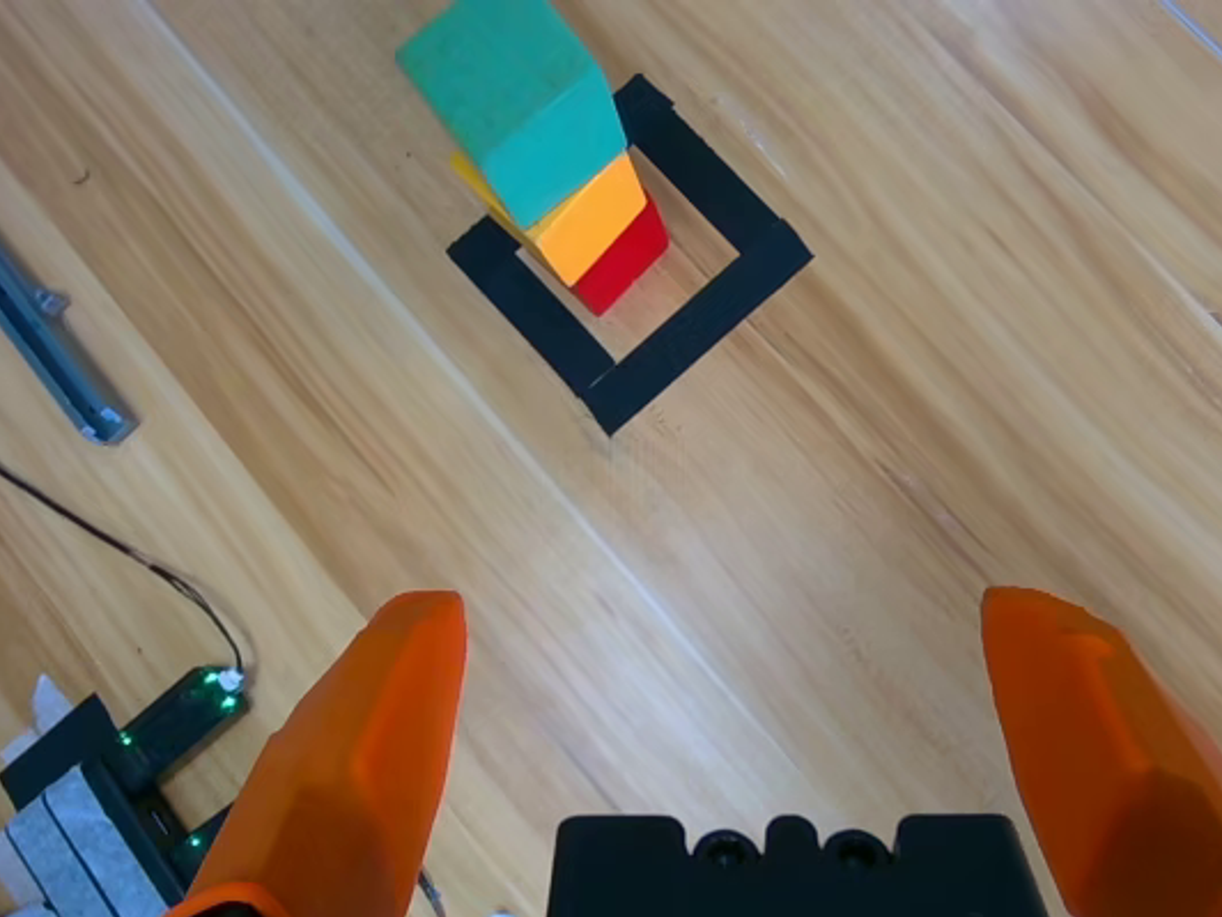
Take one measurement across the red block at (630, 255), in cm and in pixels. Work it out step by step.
Real span ≈ 4.1 cm
Opposite edges: (586, 307), (661, 220)
Apparent span = √((661 - 586)² + (307 - 220)²) = 115 px
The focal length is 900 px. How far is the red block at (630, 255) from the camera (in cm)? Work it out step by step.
Distance from the camera = focal length × real span / apparent span = 900 × 4.1 / 115 = 32.1 cm
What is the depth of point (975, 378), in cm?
32.7
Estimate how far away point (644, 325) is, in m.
0.344
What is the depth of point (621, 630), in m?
0.340
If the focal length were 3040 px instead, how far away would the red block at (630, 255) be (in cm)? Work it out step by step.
Distance from the camera = focal length × real span / apparent span = 3040 × 4.1 / 115 = 108.4 cm
